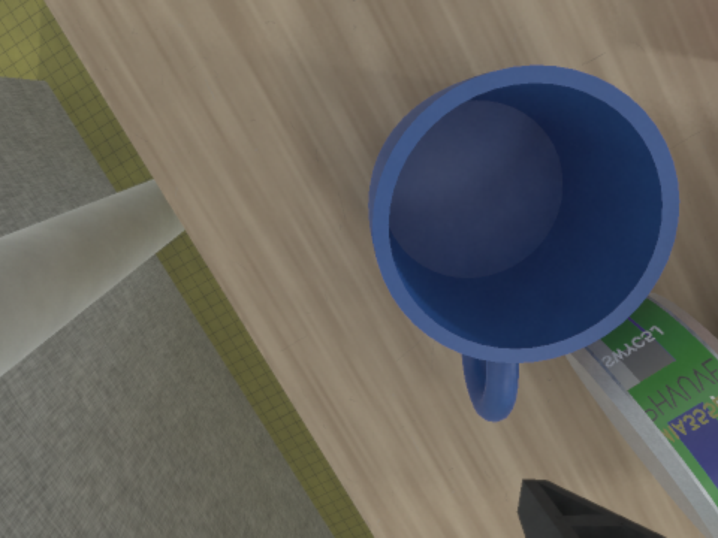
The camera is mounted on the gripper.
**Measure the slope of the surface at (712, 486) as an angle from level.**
Approximately 9°.

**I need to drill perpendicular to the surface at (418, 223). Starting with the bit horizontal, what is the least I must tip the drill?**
Approximately 90°.

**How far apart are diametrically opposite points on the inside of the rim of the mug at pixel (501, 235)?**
Approximately 75 mm.

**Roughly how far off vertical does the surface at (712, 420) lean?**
Approximately 61°.

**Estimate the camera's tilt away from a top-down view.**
Approximately 14°.

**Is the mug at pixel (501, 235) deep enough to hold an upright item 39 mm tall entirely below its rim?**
Yes.

